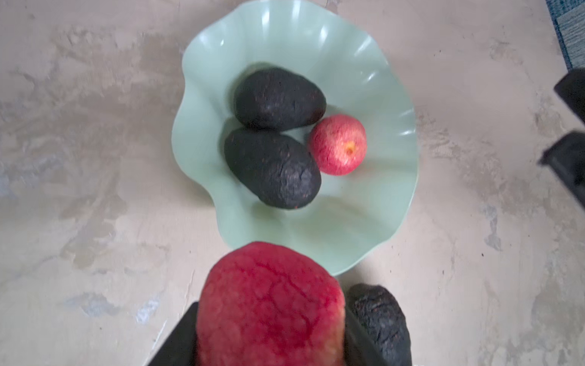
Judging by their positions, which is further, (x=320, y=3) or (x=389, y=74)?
(x=320, y=3)

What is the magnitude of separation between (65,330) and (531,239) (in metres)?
0.555

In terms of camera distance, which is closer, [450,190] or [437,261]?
[437,261]

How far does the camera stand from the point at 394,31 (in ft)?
1.217

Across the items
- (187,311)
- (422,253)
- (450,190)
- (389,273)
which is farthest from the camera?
(450,190)

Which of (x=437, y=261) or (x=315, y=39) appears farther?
(x=437, y=261)

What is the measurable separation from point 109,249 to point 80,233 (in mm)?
25

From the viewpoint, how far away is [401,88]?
0.264 m

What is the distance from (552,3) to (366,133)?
0.671 m

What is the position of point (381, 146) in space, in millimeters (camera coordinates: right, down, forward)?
(92, -37, 276)

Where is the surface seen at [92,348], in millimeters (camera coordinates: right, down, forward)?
(-151, 117, 183)

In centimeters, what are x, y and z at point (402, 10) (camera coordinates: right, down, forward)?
(16.2, -24.0, 38.6)

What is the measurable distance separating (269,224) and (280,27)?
0.570 feet

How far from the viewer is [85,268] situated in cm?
18.9

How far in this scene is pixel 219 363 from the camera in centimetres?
6.8

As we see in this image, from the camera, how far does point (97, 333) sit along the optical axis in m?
0.186

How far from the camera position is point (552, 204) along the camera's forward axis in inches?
17.22

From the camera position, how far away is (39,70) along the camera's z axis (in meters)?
0.195

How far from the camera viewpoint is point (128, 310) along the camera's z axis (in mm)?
196

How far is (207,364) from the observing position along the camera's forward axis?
69mm

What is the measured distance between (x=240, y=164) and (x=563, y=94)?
0.229 m

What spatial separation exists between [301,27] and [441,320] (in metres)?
0.337

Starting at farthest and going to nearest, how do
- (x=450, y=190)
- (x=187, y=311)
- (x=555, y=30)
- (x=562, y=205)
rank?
(x=555, y=30) → (x=562, y=205) → (x=450, y=190) → (x=187, y=311)
